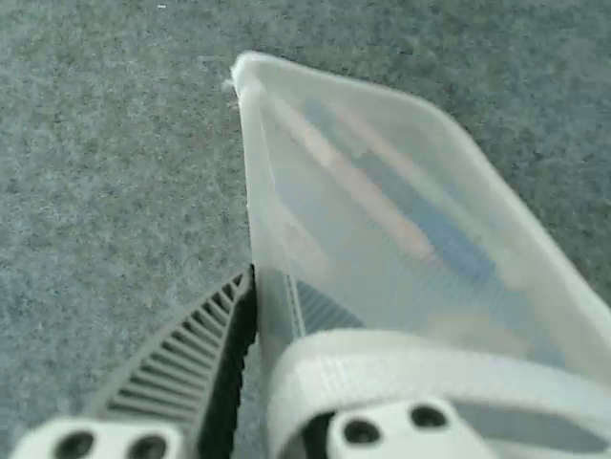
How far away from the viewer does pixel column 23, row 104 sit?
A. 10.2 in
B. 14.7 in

A.

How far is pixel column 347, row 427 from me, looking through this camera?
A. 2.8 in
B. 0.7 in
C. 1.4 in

A.

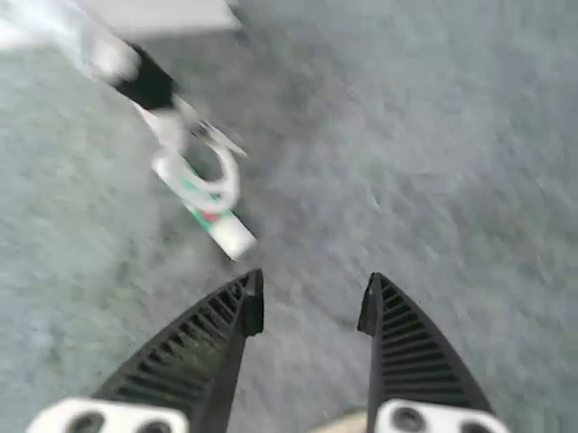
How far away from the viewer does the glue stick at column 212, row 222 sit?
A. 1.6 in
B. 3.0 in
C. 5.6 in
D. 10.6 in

D.

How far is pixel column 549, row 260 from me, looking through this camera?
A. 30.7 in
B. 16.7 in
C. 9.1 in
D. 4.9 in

C.

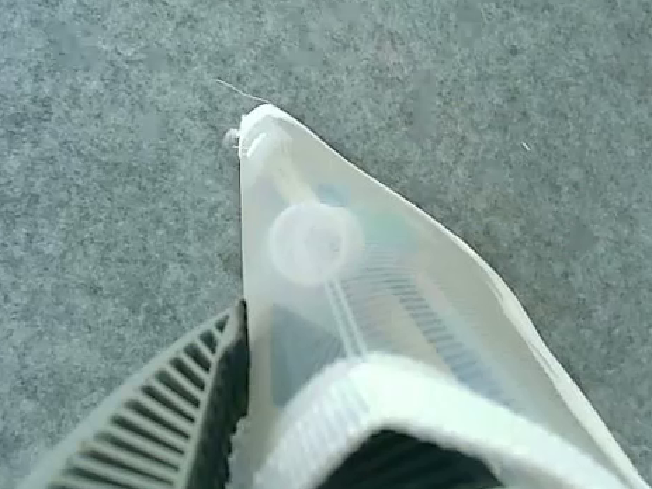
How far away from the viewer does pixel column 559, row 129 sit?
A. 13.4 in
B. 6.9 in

A.

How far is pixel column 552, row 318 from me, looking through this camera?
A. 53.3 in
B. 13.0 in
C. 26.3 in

B.

